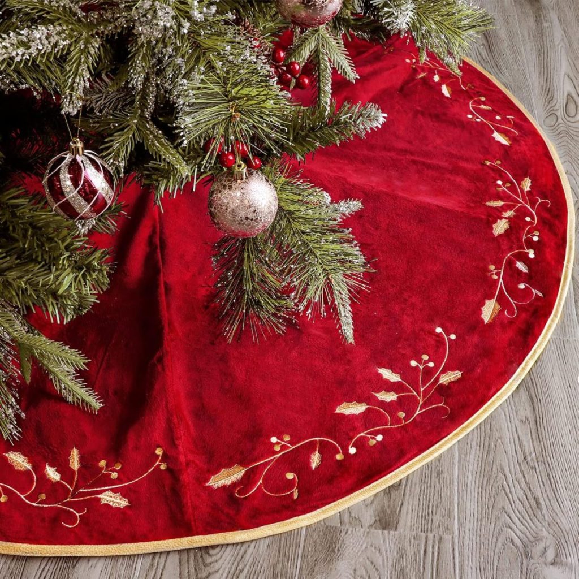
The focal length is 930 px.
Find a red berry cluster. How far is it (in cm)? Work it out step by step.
Position in the image: (230, 155)
Endpoints: (203, 145), (260, 163)
Size in pixels = √((260 − 203)² + (163 − 145)²) = 60 px
True size ≈ 6.4 cm
Depth = focal length × true size ÷ size in pixels = 930 × 6.4 ÷ 60 = 99.2 cm
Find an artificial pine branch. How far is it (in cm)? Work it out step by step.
Position in the image: (292, 264)
Endpoints: (225, 333), (351, 201)
Size in pixels = √((351 − 225)² + (333 − 201)²) = 182 px
True size ≈ 22.3 cm
Depth = focal length × true size ÷ size in pixels = 930 × 22.3 ÷ 182 = 114.0 cm
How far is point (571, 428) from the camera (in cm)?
117.7
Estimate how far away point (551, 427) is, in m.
1.18
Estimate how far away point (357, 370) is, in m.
1.24
